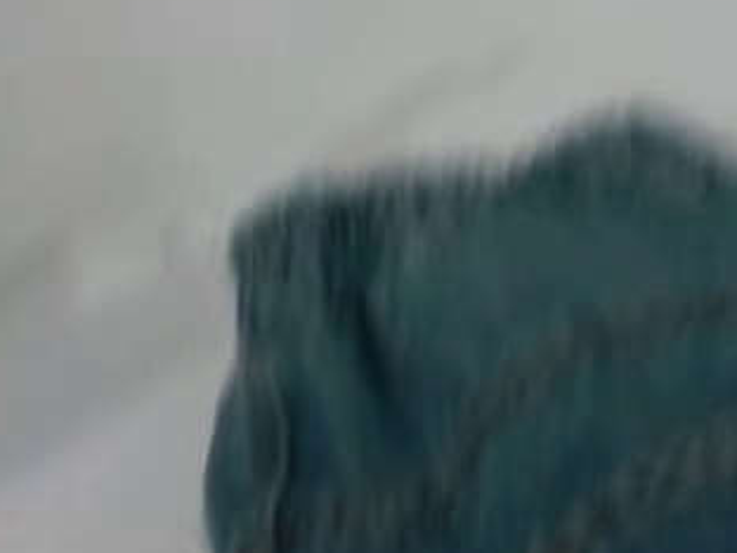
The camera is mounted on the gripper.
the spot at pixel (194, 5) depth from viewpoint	60.7 cm
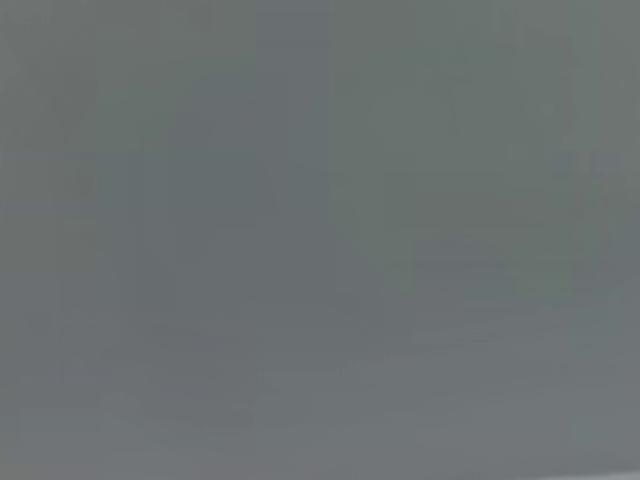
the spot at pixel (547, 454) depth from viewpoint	40.8 cm
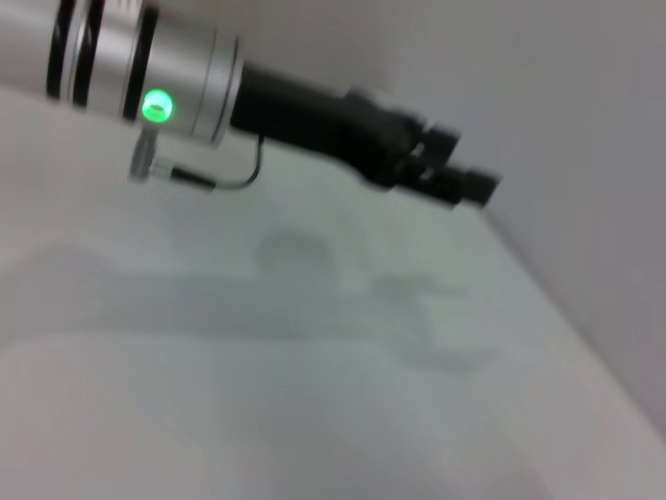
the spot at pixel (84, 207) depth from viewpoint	49.0 cm
